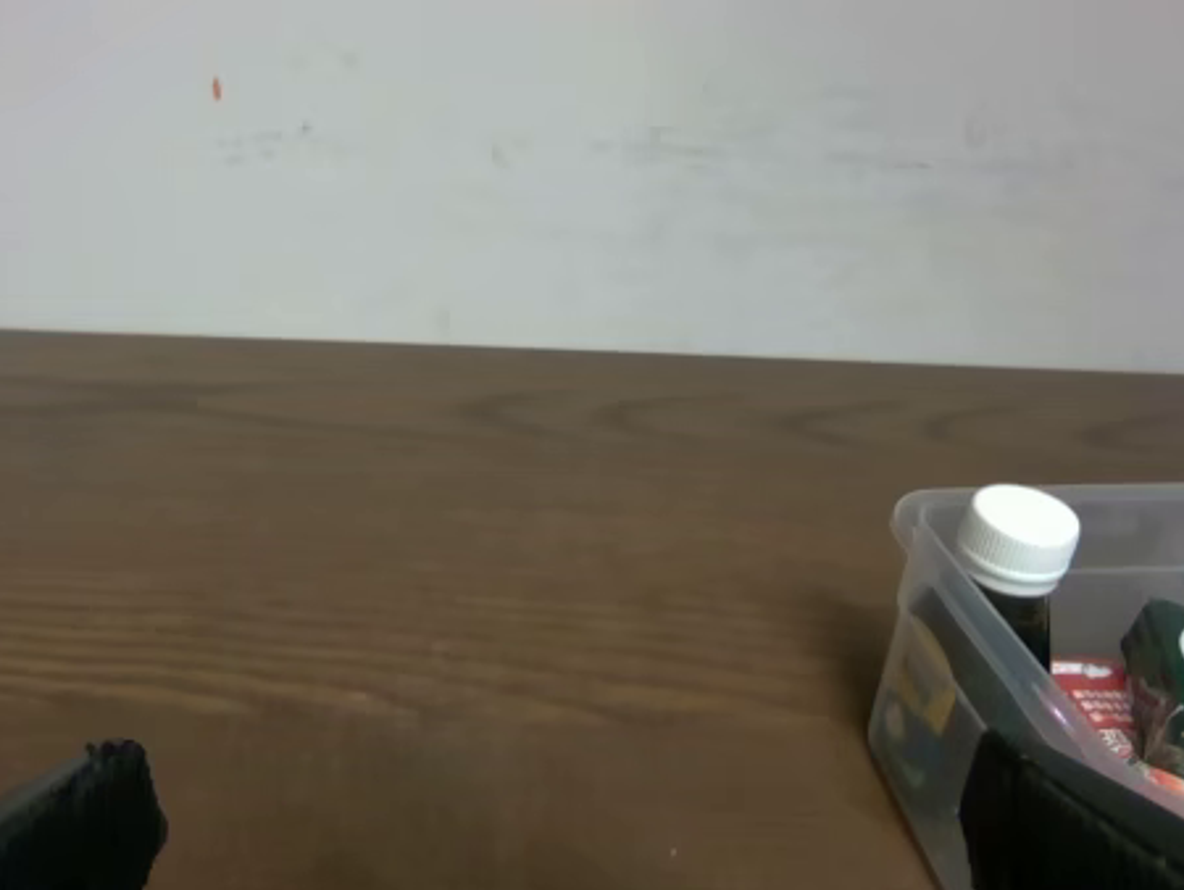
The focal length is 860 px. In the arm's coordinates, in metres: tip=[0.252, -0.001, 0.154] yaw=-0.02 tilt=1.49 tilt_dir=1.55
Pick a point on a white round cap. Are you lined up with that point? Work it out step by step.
White round cap: at (1016, 538)
Spot straight below the gripper: below the image
Offset right in the image ≈ 0.137 m
Offset up in the image ≈ 0.133 m
Image right, in the arm's axes = (cos(yaw), sin(yaw)) = (cos(-0.02), sin(-0.02)) = (1.000, -0.020)
Image up, in the arm's axes = (-sin(yaw), cos(yaw)) = (0.020, 1.000)
Move = offset right × image right + offset up × image up = 0.137 × (1.000, -0.020) + 0.133 × (0.020, 1.000) = (0.140, 0.130) m
Goal = tip + move = (0.252, -0.001) + (0.140, 0.130) = (0.392, 0.129) m
Distance to move = √(0.140² + 0.130²) = 0.191 m
Lined up (within 0.02 m)? 0.191 ≥ 0.02, so no
